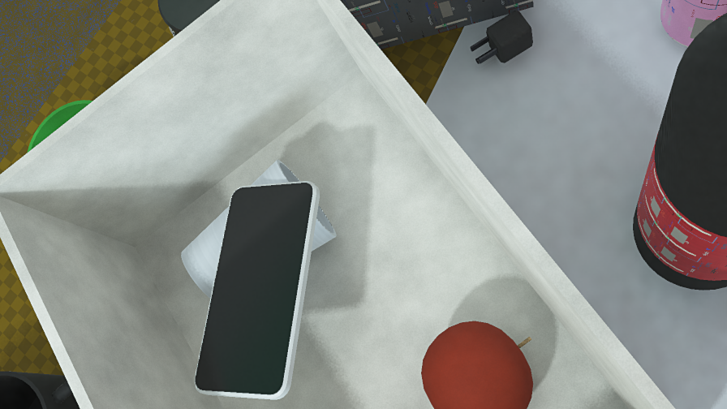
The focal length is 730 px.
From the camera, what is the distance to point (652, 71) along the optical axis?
1.809 ft

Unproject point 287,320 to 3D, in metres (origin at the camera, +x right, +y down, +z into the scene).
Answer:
(-0.049, 0.075, 0.471)

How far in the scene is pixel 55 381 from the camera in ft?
1.840

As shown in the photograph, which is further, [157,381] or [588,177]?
[588,177]

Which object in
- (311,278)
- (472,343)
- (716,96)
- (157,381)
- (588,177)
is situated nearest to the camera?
(716,96)

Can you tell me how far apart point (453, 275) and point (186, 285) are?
0.729 ft

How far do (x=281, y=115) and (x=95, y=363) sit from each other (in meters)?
0.247

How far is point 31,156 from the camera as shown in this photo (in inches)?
18.65

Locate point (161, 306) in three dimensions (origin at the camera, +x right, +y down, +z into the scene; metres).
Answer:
(-0.164, 0.083, 0.594)

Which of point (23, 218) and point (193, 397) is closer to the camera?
point (23, 218)

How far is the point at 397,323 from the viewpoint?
21.65 inches

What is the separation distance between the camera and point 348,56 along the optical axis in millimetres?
586

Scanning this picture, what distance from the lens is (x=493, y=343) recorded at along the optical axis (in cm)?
46.4

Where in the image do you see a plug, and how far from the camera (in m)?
[506, 38], 0.558 m

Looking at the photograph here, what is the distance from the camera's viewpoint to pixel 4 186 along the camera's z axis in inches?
18.77

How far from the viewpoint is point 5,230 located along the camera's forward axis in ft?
1.521

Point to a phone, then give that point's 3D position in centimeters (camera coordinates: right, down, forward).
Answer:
(259,292), at (-7.0, 5.9, 48.9)

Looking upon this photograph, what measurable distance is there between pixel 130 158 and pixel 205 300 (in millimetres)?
137

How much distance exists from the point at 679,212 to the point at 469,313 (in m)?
0.200
